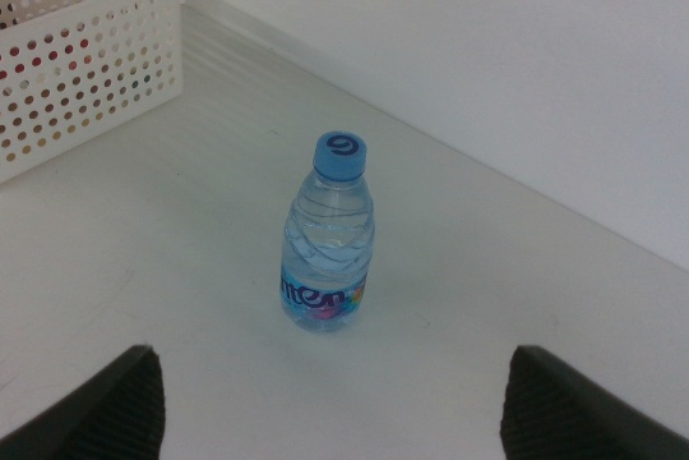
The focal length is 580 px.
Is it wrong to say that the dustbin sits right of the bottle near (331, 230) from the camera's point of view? yes
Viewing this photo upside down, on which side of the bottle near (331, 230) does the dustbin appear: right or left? right
